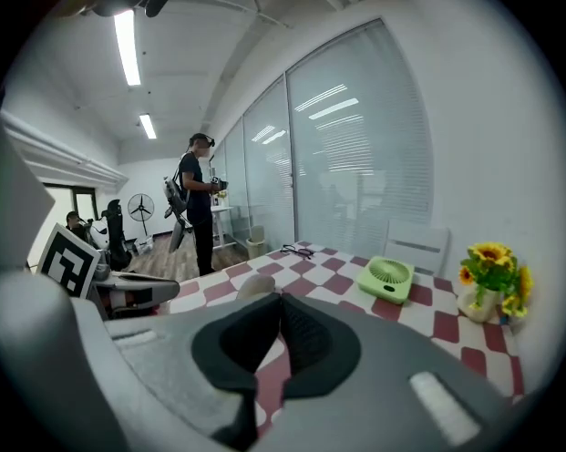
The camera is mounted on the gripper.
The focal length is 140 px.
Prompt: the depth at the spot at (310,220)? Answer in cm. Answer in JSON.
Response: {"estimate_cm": 122.6}

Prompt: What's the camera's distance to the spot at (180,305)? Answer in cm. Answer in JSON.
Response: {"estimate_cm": 26.5}

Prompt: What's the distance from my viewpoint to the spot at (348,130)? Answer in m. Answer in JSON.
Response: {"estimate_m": 0.781}

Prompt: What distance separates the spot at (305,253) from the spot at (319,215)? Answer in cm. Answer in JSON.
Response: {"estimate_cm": 67.6}

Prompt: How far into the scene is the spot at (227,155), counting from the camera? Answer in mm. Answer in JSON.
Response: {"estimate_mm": 2585}

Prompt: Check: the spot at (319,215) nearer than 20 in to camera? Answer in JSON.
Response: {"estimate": false}

